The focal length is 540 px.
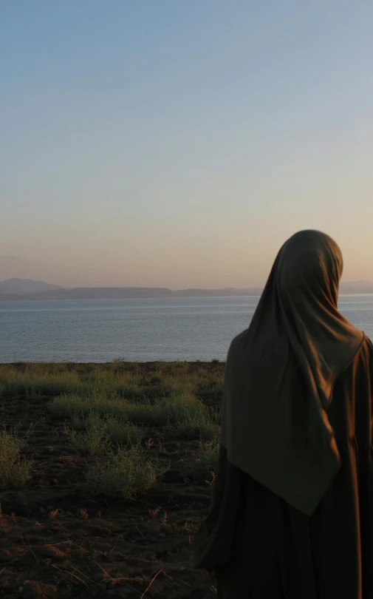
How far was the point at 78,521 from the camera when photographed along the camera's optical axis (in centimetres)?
471

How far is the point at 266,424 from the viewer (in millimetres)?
1762

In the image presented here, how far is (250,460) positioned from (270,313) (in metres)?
0.49

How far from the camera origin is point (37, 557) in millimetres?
3996

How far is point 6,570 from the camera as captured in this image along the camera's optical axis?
3771 millimetres

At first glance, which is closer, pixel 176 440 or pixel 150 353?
pixel 176 440

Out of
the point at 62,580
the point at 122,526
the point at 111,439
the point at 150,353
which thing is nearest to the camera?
the point at 62,580

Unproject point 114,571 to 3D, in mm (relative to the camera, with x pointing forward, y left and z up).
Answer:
(3803, 501, -1900)

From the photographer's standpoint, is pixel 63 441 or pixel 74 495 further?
pixel 63 441

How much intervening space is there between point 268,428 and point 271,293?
45 cm

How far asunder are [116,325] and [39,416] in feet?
220

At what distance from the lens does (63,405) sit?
9609 millimetres

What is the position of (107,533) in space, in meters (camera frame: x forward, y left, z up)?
(4.50, 0.66, -1.94)

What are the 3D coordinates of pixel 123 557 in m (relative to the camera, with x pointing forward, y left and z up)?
(4.07, 0.47, -1.93)

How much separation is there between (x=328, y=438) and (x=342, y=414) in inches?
4.9

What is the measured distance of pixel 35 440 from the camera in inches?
302

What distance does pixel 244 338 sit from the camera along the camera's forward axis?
71.4 inches

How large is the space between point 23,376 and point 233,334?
4356 cm

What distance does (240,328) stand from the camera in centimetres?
6500

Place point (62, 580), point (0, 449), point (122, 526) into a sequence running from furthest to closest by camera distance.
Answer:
point (0, 449)
point (122, 526)
point (62, 580)

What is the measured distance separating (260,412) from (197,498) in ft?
12.8

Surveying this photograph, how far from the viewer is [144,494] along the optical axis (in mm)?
5418
